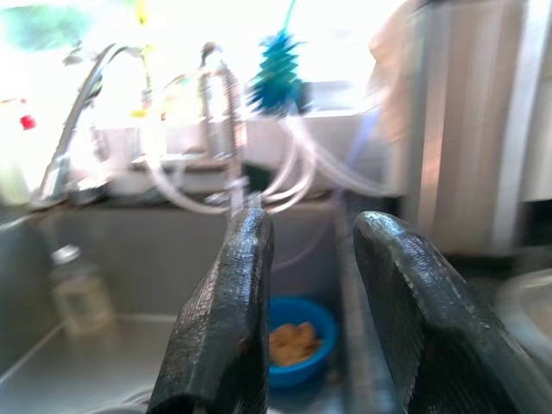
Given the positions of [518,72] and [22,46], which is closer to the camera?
[518,72]

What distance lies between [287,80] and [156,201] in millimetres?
326

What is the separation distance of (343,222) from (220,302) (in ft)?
1.34

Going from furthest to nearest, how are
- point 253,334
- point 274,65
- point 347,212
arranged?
1. point 347,212
2. point 274,65
3. point 253,334

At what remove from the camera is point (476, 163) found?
300 mm

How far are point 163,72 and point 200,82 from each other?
6.7cm

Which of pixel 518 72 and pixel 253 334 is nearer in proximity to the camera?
pixel 253 334

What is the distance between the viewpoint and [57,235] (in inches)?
24.11

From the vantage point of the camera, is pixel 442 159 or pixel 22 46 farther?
pixel 22 46

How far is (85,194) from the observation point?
0.60m

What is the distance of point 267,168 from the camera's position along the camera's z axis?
0.56 m

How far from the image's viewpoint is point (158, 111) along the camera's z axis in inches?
21.68

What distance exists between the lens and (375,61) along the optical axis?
438 millimetres

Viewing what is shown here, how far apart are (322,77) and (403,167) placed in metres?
0.23

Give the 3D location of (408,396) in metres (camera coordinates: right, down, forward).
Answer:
(0.026, 0.038, 0.066)

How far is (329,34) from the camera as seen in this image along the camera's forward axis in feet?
1.76

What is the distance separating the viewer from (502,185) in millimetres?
300

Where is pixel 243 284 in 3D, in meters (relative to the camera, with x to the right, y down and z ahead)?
(-0.005, 0.015, 0.063)

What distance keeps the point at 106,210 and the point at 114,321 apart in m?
0.21

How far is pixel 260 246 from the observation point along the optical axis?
74mm

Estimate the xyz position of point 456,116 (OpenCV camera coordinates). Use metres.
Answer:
(0.159, -0.073, 0.296)

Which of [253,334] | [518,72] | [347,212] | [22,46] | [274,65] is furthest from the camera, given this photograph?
[22,46]

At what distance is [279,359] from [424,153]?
1.167ft
